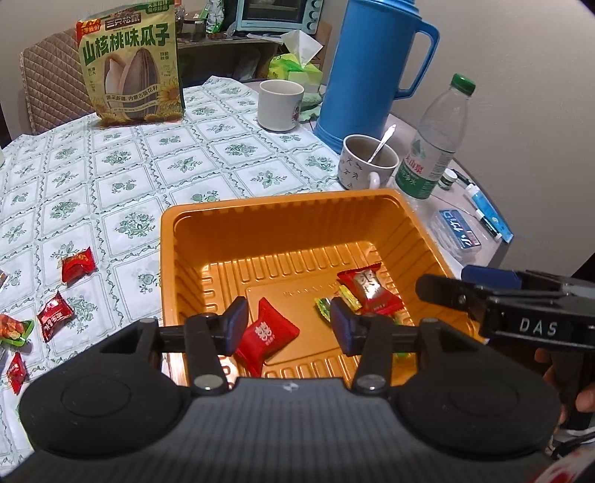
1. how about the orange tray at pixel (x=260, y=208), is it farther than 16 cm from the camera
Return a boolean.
True
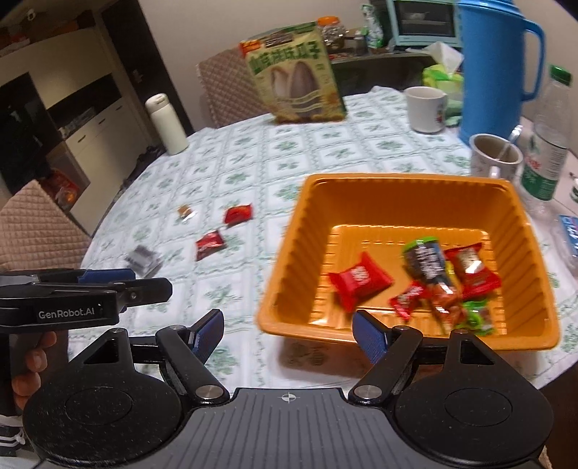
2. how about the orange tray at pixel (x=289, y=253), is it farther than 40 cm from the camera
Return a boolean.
False
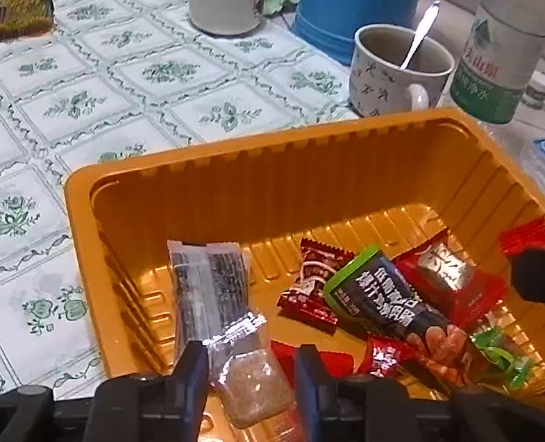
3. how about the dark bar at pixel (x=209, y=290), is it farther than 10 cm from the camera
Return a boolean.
True
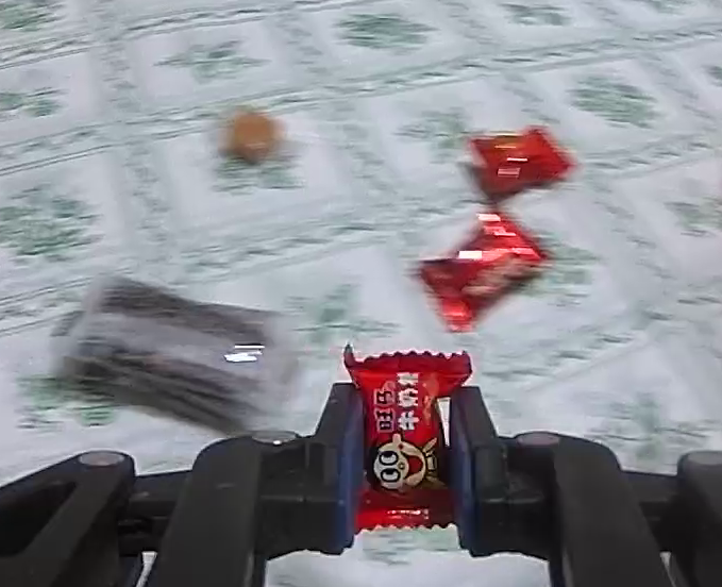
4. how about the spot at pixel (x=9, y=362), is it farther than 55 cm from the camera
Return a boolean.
False
